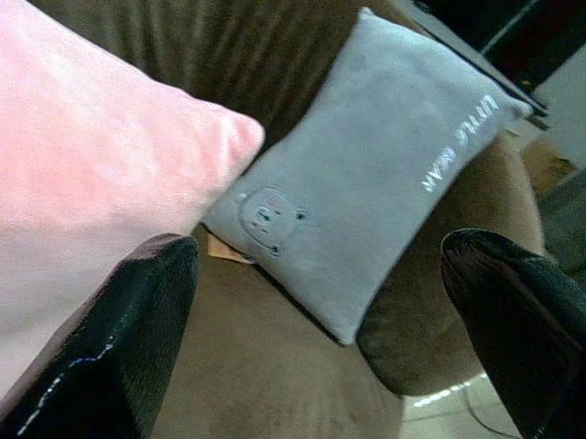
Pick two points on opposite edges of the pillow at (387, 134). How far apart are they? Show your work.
Real size ≈ 39.1 cm
Endpoints: (277, 279), (451, 52)
Size in pixels = √((451 - 277)² + (279 - 52)²) = 286 px
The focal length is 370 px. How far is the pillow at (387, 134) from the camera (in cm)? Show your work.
Depth = focal length × real size / size in pixels = 370 × 39.1 / 286 = 50.6 cm
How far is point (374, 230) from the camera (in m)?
0.477
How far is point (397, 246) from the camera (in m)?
0.492
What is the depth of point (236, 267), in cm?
51.2
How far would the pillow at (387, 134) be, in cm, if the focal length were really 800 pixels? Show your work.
Depth = focal length × real size / size in pixels = 800 × 39.1 / 286 = 109.4 cm
